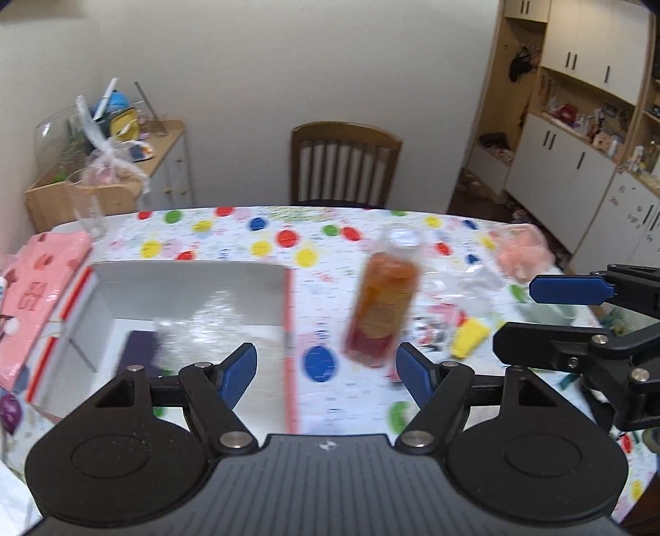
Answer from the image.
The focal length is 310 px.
In a mirrored copy of this image, which would be further left, the orange bottle located at (x=384, y=301) or the purple sponge located at (x=138, y=355)?
(a) the orange bottle
(b) the purple sponge
a
In the camera image, is it false that the chair located at (x=345, y=165) isn't on the purple sponge located at (x=138, y=355)'s right?
(a) no
(b) yes
b
If the screen darkens row by row starting at the top, which of the orange bottle located at (x=384, y=301) or the chair located at (x=345, y=165) goes dark first?
(a) the chair
(b) the orange bottle
a
Suppose a depth sensor's output is colored so far things are bright and near things are dark. Which of the chair located at (x=345, y=165) or the orange bottle located at (x=384, y=301) shows up darker?
(a) the chair
(b) the orange bottle
b
If each half of the frame held a separate inventory, which half's inventory, left or right, would be missing the box located at (x=186, y=272)?
(a) right
(b) left
a
